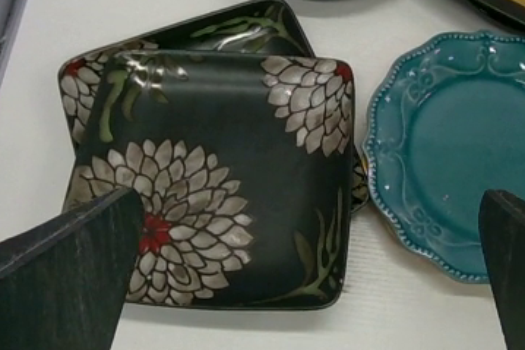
Which horizontal direction does the teal scalloped plate at (476, 113) take toward the dark floral plate at (231, 142) in this image, right or left?
Left
From this view, does the dark floral plate at (231, 142) appear wider than 10 cm? (yes/no)
Yes
